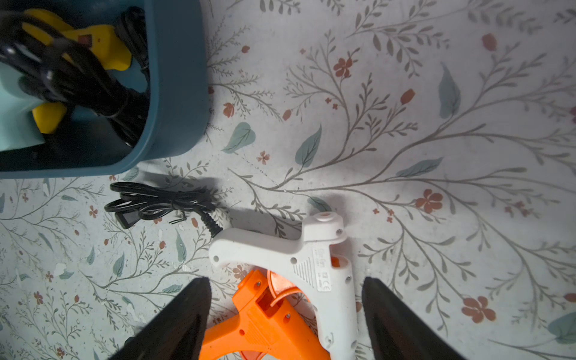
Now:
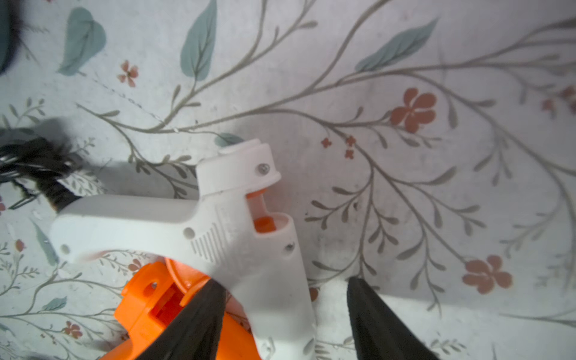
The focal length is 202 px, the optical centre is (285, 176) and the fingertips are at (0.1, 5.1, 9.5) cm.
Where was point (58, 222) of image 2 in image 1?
[216, 242]
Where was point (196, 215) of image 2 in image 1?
[300, 251]
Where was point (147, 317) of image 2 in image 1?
[254, 303]
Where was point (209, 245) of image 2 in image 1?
[304, 270]
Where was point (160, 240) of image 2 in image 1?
[275, 262]
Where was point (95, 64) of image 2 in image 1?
[245, 150]
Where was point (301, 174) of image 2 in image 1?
[358, 227]
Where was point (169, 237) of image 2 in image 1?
[281, 261]
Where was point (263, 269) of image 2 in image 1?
[333, 290]
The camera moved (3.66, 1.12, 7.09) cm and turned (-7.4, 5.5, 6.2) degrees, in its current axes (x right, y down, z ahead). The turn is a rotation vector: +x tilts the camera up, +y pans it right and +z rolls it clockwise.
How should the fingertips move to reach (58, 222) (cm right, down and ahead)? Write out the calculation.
Match in image 1: (216, 242)
Lens distortion: small
Corrected for the turn = (216, 242) rotated by (7.4, -5.5, -6.2) degrees = (203, 224)
Parallax in x = 203 - 58 = 145 px
Pixels from centre = 203 - 285 = -82 px
Depth = (focal length · move right - pixels from centre · move ahead) / parallax = (202 · 3.66 - (-82) · 7.09) / 145 = (739.32 - (-581.38)) / 145 = 1320.7 / 145 = 9.1 cm
Right of the camera ≈ -10.3 cm
Down from the camera ≈ 1.9 cm
Offset = (right, down, depth) - fingertips = (-10.3, 1.9, 9.1) - (0.1, 5.1, 9.5) = (-10.4, -3.2, -0.4) cm
Between the fingers? no
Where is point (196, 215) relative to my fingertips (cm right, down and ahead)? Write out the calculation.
Match in image 1: (300, 251)
Lens distortion: small
Corrected for the turn = (300, 251) rotated by (7.4, -5.5, -6.2) degrees = (287, 221)
Parallax in x = 287 - 196 = 91 px
Pixels from centre = 287 - 285 = 2 px
Depth = (focal length · move right - pixels from centre · move ahead) / parallax = (202 · 3.66 - 2 · 7.09) / 91 = (739.32 - 14.18) / 91 = 725.14 / 91 = 8.0 cm
Right of the camera = (x - centre x) · depth / focal length = (196 - 285) · 8.0 / 202 = -3.5 cm
Down from the camera = (y - centre y) · depth / focal length = (215 - 176) · 8.0 / 202 = 1.5 cm
Offset = (right, down, depth) - fingertips = (-3.5, 1.5, 8.0) - (0.1, 5.1, 9.5) = (-3.6, -3.6, -1.5) cm
Between the fingers? no
